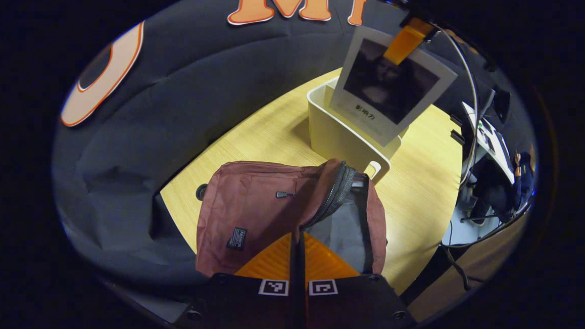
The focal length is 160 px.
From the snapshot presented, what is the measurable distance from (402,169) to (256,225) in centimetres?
44.2

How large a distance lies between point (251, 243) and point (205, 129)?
370 millimetres

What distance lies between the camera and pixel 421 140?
0.468 meters

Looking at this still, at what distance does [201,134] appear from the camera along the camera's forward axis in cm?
41.5

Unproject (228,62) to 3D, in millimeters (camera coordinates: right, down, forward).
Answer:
(-153, -280, 294)

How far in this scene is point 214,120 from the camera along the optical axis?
16.45 inches

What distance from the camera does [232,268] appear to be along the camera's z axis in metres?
0.210

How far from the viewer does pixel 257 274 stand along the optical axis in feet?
0.246

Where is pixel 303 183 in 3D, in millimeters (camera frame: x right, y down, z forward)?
(21, 41, 302)

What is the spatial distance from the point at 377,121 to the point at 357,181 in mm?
153

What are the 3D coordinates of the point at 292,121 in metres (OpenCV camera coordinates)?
(-0.001, -0.164, 0.527)

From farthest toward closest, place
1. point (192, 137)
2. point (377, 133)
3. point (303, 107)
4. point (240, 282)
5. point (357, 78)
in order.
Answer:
point (303, 107) → point (192, 137) → point (377, 133) → point (357, 78) → point (240, 282)

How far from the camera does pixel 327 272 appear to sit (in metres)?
0.077

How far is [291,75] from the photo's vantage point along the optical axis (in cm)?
49.4

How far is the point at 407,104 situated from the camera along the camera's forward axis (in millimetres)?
199

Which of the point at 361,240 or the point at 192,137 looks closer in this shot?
the point at 361,240

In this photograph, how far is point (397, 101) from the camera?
0.691 feet

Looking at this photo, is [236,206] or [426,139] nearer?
[236,206]

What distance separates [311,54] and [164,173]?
67.0 centimetres

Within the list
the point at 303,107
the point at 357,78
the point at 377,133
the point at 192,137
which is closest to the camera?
the point at 357,78

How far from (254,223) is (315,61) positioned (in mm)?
649

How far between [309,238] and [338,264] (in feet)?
0.148
